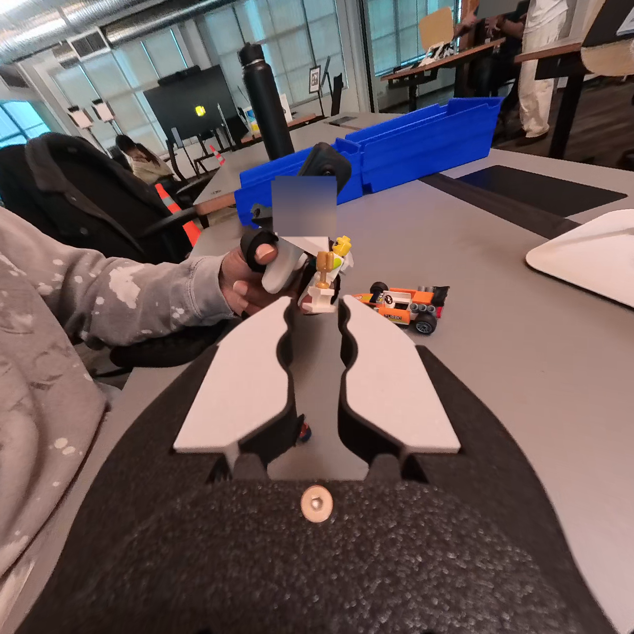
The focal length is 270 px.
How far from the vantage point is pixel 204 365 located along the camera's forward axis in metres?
0.086

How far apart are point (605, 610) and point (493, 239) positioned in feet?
1.149

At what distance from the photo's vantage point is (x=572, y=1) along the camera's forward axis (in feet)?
8.851

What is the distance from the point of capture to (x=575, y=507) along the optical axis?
0.147 meters

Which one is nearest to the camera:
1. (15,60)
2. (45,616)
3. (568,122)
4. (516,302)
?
(45,616)

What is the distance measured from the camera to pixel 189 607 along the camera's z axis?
0.038 metres

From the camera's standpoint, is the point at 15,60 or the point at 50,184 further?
the point at 15,60

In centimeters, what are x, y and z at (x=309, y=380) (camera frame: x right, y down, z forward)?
(-0.7, 6.3, 26.3)

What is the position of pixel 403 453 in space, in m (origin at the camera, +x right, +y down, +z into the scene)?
(0.020, 0.032, 0.062)

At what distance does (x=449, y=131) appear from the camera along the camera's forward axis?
0.541 meters

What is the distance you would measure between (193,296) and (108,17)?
6.512 m

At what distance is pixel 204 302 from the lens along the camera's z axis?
0.308 meters

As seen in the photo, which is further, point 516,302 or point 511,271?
point 511,271

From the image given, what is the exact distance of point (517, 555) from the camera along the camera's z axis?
1.70 inches

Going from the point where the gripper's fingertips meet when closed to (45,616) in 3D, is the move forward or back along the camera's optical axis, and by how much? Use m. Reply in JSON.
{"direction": "back", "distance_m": 0.104}

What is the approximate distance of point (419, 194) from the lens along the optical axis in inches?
21.00

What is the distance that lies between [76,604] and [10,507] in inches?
10.63

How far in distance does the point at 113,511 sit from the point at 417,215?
0.516 metres

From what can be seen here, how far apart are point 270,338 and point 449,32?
11.742 ft

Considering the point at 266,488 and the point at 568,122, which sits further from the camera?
the point at 568,122

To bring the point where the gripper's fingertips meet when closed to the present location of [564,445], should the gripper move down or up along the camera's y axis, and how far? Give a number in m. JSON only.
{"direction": "down", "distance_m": 0.091}

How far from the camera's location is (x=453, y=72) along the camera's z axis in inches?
175.57

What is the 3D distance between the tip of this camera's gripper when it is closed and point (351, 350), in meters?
0.055

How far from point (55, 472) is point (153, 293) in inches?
7.44

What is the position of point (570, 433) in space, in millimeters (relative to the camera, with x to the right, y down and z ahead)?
(165, 76, 174)

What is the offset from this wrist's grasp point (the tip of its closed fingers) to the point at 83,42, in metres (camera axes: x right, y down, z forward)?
(-3.866, -4.541, 4.263)

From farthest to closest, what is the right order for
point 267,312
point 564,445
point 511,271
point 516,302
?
point 511,271
point 516,302
point 564,445
point 267,312
